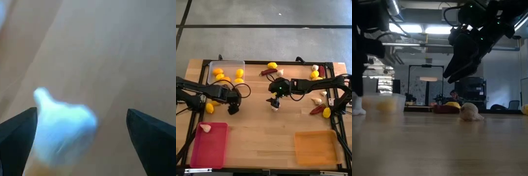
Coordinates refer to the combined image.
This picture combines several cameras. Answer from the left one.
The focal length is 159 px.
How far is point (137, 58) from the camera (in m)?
0.15
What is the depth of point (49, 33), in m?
0.17
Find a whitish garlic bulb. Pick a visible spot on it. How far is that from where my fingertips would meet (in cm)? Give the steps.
Where the fingertips would meet: pixel (80, 117), depth ≈ 11.0 cm
Whitish garlic bulb: pixel (64, 125), depth ≈ 16.8 cm
Forward = object depth - fingertip depth = 16.8 - 11.0 = 5.8 cm
Right of the fingertips ≈ -1.1 cm
Down from the fingertips ≈ 1.9 cm
Straight-line distance = √(forward² + right² + down²) = √(5.8² + (-1.1)² + 1.9²) = 6.2 cm
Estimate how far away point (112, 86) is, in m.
0.16
